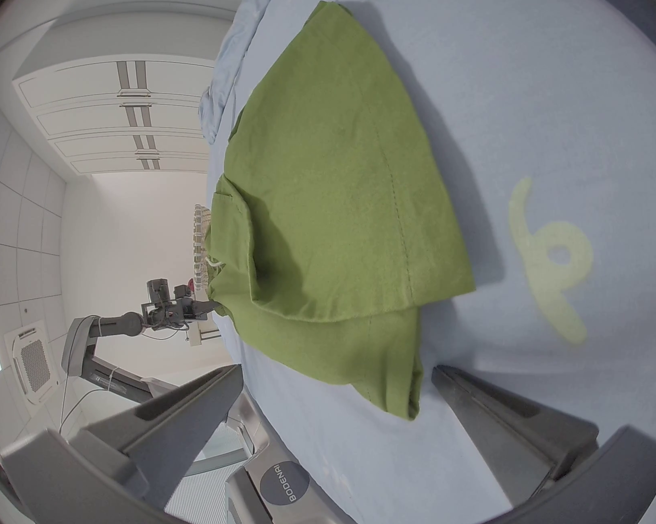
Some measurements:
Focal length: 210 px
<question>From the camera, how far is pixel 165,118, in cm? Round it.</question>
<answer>The camera is 113 cm from pixel 165,118.</answer>
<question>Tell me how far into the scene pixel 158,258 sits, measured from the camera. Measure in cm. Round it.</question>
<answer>That's 212 cm.</answer>
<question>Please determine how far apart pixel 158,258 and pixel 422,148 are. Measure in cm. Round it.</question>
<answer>293 cm or so.</answer>
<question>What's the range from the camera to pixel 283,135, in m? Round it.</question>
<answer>Roughly 0.13 m from the viewpoint.</answer>
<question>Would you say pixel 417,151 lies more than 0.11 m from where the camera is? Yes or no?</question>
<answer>no</answer>
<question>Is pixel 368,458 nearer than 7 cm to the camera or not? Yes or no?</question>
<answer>no</answer>
